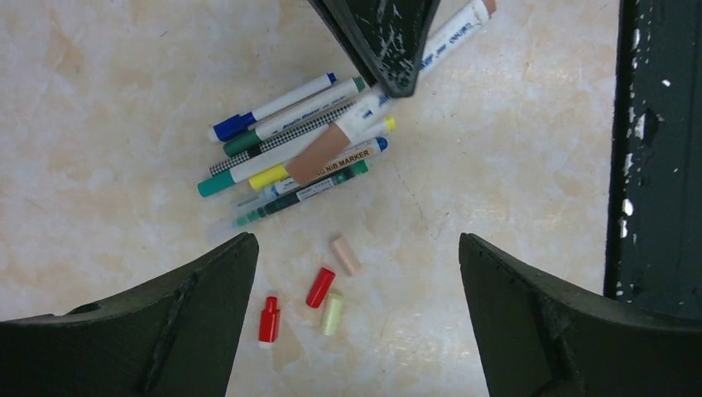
Operator: Depth reading at the pale green cap at (334, 313)? Give it in cm.
Robot: 28 centimetres
Operator: How far is the spot at pixel (40, 102) from the spot at pixel (251, 321)? Give it in cm.
Robot: 27 centimetres
Operator: Any idea how far the pink cap at (345, 255) is from the pale green cap at (334, 313)? Give it in cm.
Robot: 5 centimetres
Operator: Tell me the distance between the spot at pixel (345, 335) and the red cap at (319, 286). Give it in cm.
Robot: 5 centimetres
